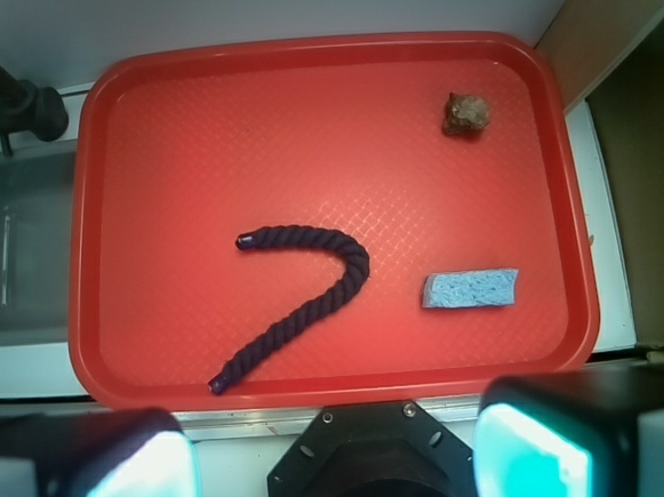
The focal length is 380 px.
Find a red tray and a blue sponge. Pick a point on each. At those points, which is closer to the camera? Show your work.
Red tray: pixel (325, 103), depth ≈ 31.6 cm
Blue sponge: pixel (471, 290), depth ≈ 28.4 cm
Comparison: 28.4 < 31.6
Answer: blue sponge
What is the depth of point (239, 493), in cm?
28.3
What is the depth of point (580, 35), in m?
0.263
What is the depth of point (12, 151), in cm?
31.3
